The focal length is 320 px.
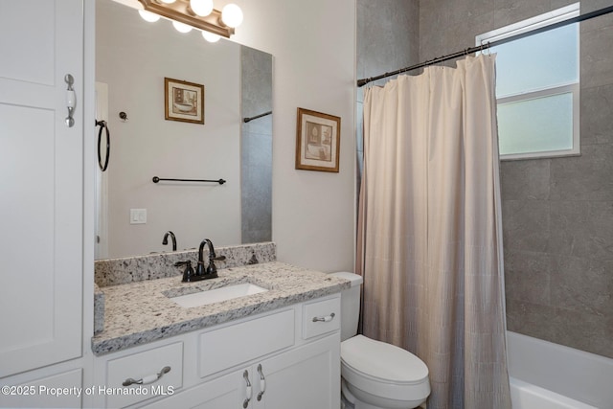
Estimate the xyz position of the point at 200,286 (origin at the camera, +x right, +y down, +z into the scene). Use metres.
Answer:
(-0.45, 0.35, 1.38)

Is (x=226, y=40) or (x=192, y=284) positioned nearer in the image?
(x=192, y=284)

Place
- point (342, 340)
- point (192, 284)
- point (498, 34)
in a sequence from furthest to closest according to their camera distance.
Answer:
point (498, 34)
point (342, 340)
point (192, 284)

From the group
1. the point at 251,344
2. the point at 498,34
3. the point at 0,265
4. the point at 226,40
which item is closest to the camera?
the point at 0,265

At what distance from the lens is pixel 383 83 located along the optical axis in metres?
2.47

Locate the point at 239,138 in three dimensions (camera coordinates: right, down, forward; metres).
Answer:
(-0.35, -0.35, 1.70)

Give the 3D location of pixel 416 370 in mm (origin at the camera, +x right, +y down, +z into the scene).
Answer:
(532, 804, 1556)

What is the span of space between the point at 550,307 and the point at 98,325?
2.57 metres

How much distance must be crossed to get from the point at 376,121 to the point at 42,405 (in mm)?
2074

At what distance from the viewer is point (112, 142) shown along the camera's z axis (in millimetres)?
1339

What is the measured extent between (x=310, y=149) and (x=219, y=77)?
2.26 feet

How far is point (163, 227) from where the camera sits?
4.83 feet

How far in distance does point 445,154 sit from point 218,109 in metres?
1.25

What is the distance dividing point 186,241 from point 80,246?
684 mm

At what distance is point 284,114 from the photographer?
191 centimetres

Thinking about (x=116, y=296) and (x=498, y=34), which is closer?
(x=116, y=296)

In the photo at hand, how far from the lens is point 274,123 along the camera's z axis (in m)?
1.85

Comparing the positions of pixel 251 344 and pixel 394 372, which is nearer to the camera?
pixel 251 344

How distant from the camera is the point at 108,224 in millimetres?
1323

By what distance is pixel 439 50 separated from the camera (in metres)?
2.71

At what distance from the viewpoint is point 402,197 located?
6.57 feet

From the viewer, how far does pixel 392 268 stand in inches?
82.0

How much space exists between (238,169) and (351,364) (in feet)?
3.82
